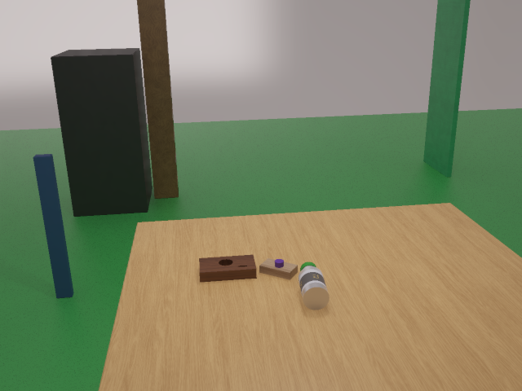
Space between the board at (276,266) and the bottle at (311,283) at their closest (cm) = 1.7
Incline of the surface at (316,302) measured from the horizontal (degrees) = 90
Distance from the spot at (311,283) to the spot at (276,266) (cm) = 12.7
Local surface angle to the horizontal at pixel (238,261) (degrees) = 0
